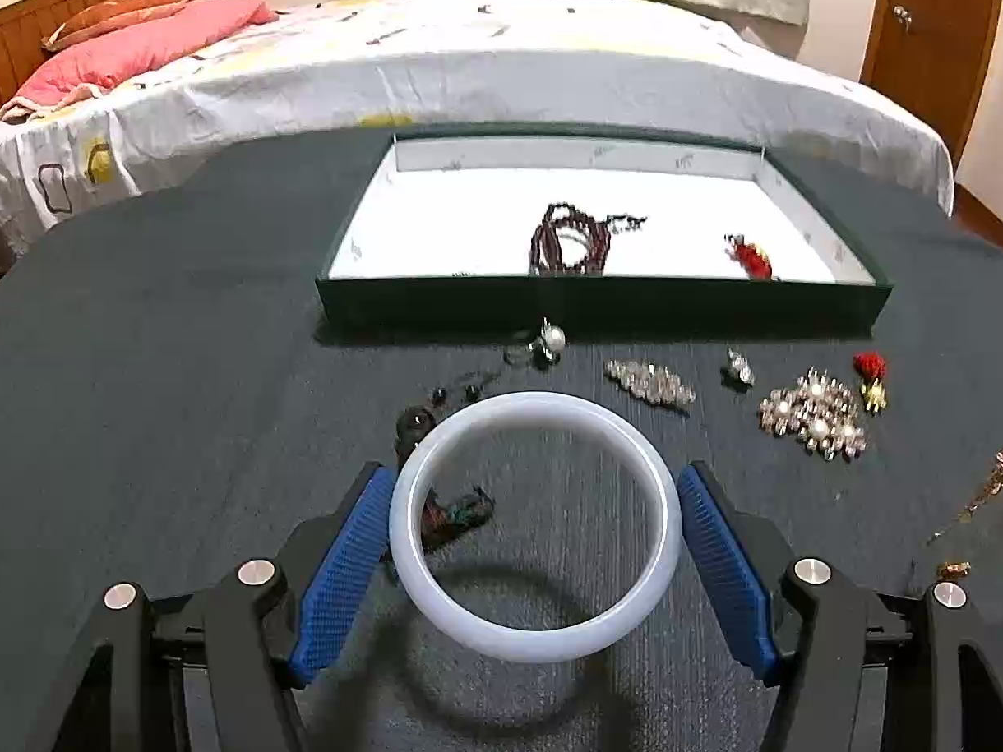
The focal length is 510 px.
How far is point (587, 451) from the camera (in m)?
0.209
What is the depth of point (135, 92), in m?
0.596
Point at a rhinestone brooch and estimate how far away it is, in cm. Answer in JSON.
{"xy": [817, 408], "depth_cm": 21.6}
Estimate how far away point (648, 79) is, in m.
0.552
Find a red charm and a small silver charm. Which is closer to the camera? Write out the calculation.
Red charm: at (749, 256), depth ≈ 31.3 cm
Small silver charm: at (649, 381), depth ≈ 23.0 cm
Compare the depths: 23.0 < 31.3
Closer to the camera: small silver charm
